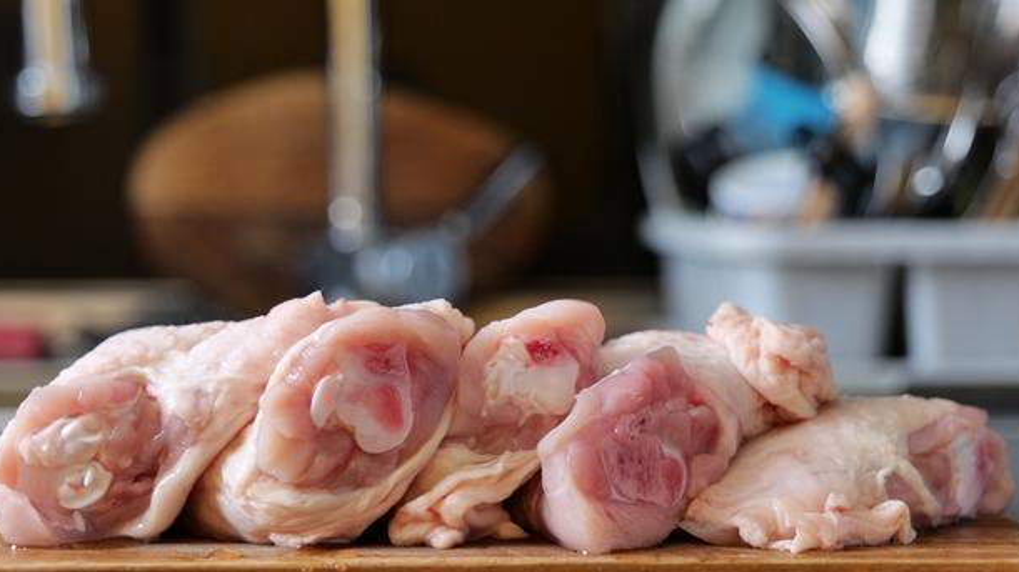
**Question:** Which is farther away in this picture, the raw chicken piece at (134, 427) or the wooden bowl? Tell me briefly.
**Answer:** The wooden bowl, by depth.

**Question:** I'd like the real length of the wooden bowl, please. Tell me briefly.
**Answer:** Roughly 9.8 inches at its longest.

